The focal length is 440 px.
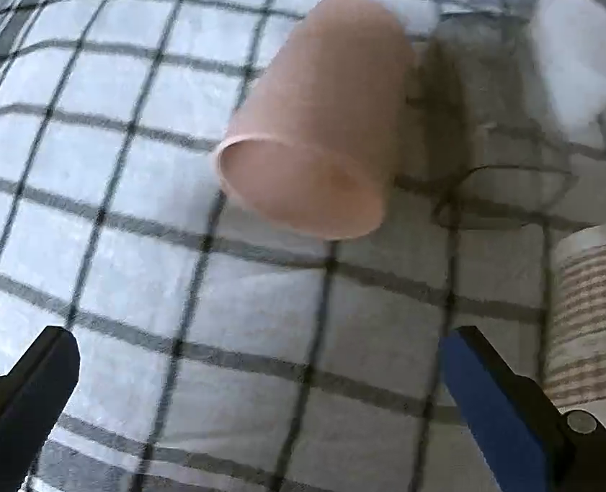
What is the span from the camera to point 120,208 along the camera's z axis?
0.695 feet

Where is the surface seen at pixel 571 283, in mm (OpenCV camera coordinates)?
(123, 20, 176)

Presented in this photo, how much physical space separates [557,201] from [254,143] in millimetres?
170

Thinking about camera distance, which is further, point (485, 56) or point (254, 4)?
point (254, 4)

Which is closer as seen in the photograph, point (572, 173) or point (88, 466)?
point (88, 466)

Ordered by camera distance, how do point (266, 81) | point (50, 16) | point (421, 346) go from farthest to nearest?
point (50, 16) → point (421, 346) → point (266, 81)

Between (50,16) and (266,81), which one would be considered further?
(50,16)

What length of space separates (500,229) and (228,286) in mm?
139

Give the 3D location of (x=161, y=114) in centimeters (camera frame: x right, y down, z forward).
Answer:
(-7.9, -7.2, 22.9)

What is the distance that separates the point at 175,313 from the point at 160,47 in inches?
6.46

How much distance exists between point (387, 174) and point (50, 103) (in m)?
0.208

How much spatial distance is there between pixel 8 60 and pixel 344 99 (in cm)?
24.9

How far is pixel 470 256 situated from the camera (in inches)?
8.20

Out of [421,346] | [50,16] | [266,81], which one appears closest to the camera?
[266,81]

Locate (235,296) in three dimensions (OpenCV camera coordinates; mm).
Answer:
(-30, 23, 200)

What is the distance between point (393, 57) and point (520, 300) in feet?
0.435

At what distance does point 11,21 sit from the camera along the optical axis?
25.4 centimetres

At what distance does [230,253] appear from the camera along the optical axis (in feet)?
0.677

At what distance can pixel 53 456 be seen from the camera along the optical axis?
0.172 metres

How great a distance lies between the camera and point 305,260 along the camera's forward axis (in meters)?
0.206

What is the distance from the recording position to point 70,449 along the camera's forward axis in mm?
174

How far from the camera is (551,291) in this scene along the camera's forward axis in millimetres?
202

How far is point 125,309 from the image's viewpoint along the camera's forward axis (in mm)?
196
